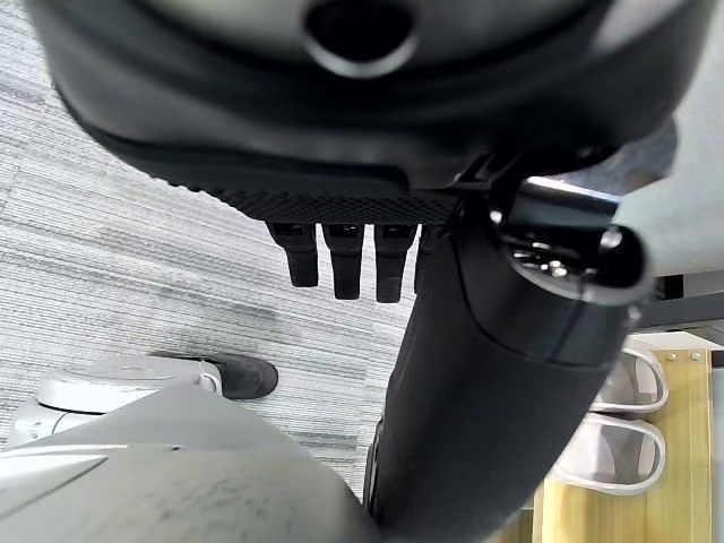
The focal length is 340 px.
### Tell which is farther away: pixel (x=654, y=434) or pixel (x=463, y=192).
pixel (x=654, y=434)

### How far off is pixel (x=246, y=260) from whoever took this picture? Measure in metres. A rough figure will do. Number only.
0.55

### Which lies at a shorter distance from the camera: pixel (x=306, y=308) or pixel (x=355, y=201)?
pixel (x=355, y=201)

